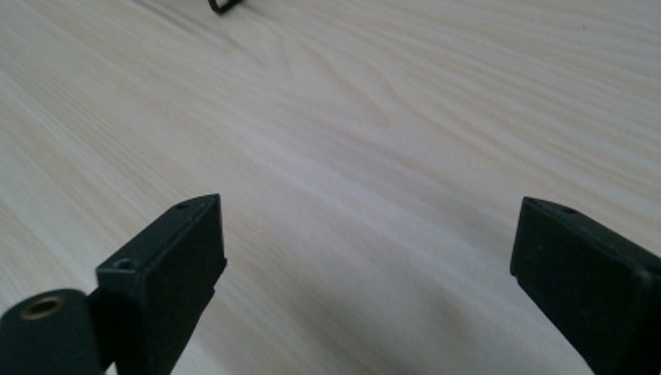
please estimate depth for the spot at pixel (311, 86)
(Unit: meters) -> 0.179 meters
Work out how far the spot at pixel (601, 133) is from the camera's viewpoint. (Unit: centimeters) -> 15.7 centimeters
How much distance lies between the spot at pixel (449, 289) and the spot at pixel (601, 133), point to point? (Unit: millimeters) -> 105 millimeters
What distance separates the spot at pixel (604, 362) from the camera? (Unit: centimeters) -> 6.5 centimeters
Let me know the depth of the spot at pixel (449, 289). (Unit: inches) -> 5.0 inches
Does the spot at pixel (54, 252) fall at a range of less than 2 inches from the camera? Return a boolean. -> false
